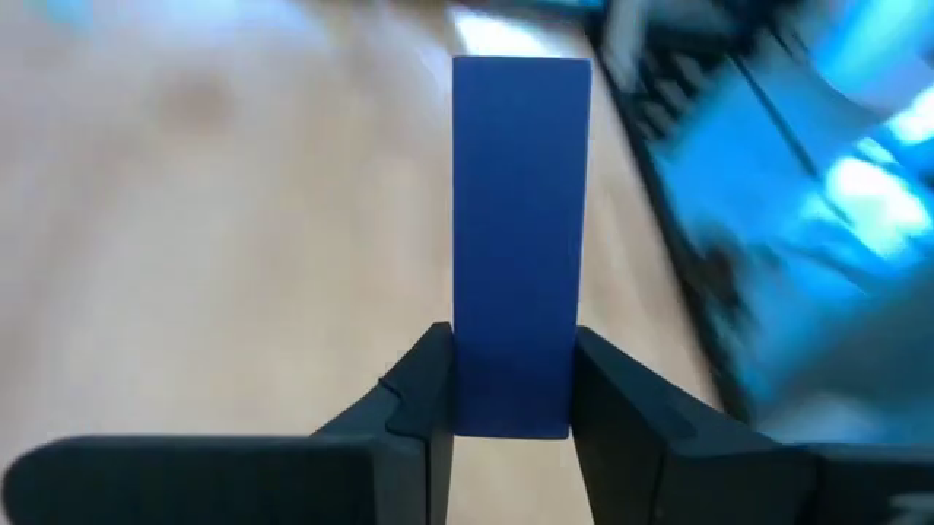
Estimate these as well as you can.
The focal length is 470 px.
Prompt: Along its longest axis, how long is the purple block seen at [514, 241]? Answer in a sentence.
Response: Along its longest axis, the purple block seen at [514, 241] measures 7.5 centimeters.

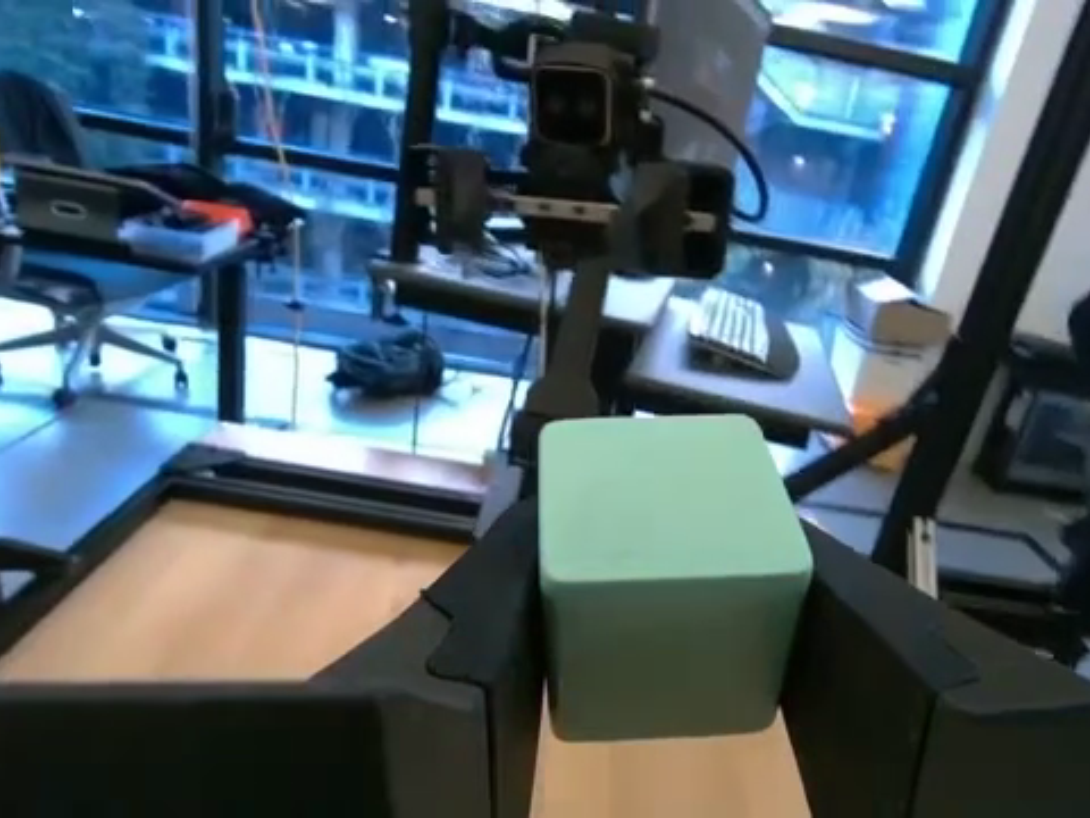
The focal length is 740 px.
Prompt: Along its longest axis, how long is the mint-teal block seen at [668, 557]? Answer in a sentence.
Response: Along its longest axis, the mint-teal block seen at [668, 557] measures 4.2 centimeters.

